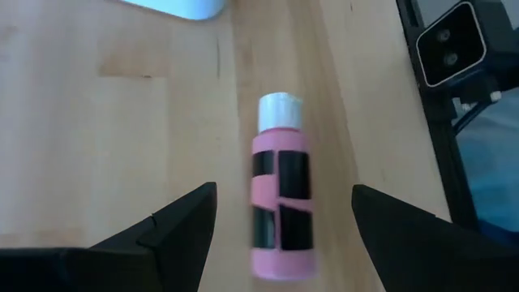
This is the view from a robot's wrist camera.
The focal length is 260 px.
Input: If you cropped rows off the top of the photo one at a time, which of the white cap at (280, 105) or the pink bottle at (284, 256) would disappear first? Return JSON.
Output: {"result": "the white cap"}
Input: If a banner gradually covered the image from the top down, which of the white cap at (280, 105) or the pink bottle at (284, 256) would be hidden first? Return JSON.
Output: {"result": "the white cap"}
